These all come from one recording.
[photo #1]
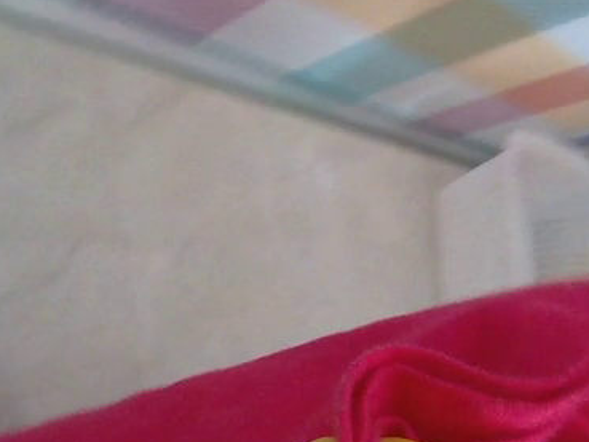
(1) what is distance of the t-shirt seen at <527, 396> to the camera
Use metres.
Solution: 0.107 m
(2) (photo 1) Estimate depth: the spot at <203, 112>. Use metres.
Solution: 0.438 m
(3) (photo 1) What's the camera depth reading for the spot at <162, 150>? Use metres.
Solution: 0.410 m
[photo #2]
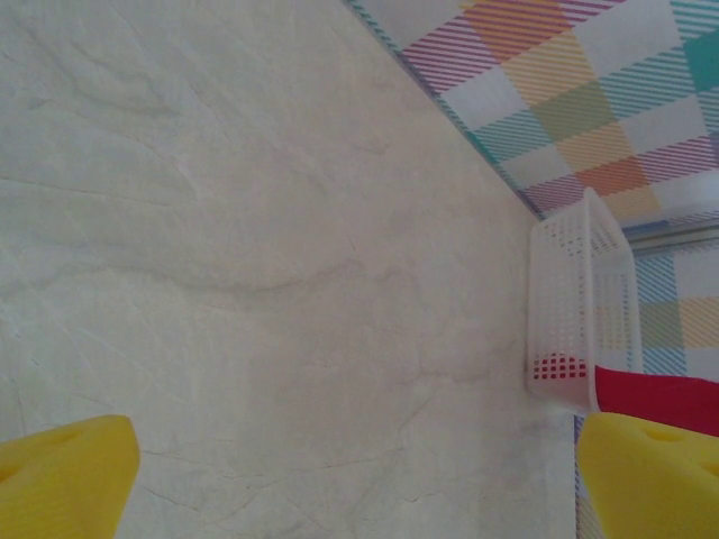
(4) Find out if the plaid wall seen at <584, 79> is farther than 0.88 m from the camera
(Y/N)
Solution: N
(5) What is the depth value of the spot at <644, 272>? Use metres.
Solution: 0.844 m
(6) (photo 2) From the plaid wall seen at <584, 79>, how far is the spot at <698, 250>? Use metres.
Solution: 0.465 m
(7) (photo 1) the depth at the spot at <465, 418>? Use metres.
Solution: 0.103 m
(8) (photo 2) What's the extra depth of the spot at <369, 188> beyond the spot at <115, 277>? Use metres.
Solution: 0.189 m
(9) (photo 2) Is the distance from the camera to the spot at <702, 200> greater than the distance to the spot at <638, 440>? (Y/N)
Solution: Y
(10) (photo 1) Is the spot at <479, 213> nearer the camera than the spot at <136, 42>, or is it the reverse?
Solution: the spot at <136, 42>
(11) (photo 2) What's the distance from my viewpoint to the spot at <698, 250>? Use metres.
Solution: 0.796 m
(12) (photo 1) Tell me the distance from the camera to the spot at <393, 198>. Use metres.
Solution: 0.575 m
